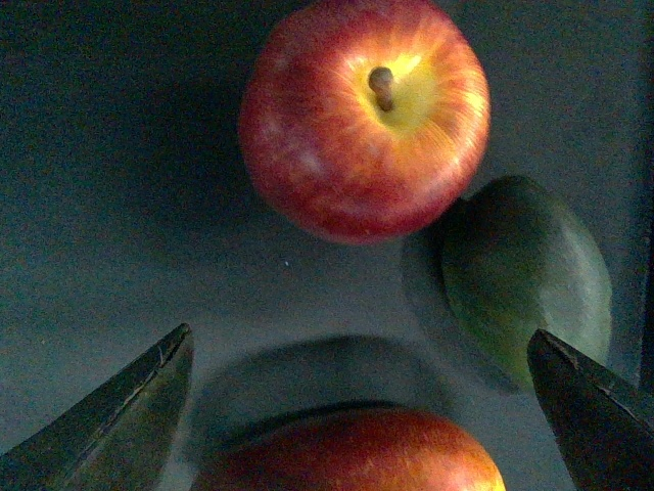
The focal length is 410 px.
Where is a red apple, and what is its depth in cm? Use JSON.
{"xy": [362, 152], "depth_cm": 10.7}
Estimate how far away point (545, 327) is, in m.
0.138
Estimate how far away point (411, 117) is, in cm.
11.2
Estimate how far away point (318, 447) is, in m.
0.139
